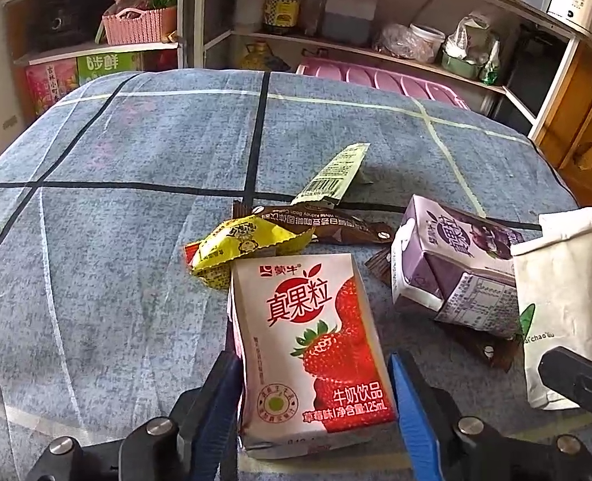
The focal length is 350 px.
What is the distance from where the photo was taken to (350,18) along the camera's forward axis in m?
0.95

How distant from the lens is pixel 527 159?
1.051ft

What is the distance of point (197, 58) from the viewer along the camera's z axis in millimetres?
851

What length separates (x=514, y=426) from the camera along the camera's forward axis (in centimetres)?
12.6

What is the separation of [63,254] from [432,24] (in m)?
1.34

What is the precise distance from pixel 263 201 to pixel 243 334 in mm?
115

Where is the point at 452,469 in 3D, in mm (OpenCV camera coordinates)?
(34, 50, 59)

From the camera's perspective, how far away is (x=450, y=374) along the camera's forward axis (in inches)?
5.71

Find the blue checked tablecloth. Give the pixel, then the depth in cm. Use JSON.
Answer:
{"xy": [95, 240], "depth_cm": 17.7}

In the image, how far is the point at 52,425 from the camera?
105mm

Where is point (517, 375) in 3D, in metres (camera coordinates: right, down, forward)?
(0.116, 0.069, 0.145)

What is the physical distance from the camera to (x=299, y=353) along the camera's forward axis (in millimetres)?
111

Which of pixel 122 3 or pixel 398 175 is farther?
pixel 122 3

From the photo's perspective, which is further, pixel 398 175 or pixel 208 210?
pixel 398 175

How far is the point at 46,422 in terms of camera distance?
0.345 feet

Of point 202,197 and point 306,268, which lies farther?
point 202,197

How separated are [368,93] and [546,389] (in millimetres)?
334

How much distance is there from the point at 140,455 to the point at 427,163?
282mm
